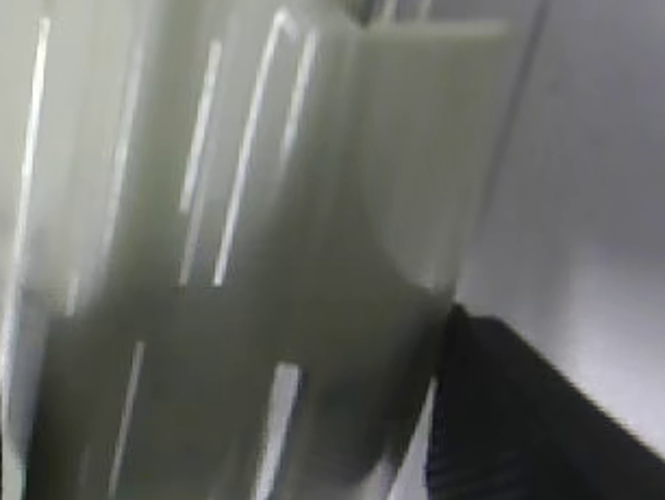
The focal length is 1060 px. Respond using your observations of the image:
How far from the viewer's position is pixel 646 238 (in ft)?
0.460

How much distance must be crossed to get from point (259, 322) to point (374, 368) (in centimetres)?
1.3

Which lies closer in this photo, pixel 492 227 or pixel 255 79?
pixel 255 79

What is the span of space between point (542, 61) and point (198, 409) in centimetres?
7.0

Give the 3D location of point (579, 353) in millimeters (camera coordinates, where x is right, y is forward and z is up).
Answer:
(33, 150, -14)

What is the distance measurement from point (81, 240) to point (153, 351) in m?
0.014

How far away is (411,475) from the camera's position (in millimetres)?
173

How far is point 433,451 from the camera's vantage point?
12.2cm

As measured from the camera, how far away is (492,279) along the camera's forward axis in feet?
0.518

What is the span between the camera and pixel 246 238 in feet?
0.333

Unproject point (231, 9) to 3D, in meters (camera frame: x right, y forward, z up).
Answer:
(-0.009, 0.096, 0.022)

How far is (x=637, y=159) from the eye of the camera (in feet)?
0.457

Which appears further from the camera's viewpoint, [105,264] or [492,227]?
[492,227]

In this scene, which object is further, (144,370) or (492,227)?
(492,227)

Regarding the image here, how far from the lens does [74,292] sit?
113 millimetres

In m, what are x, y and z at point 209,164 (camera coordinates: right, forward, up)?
(-0.012, 0.101, 0.008)

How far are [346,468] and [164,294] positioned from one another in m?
0.027

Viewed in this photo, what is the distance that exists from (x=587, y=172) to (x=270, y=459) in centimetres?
6.1

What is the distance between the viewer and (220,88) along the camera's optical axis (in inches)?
3.89

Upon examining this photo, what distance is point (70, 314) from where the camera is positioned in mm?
114
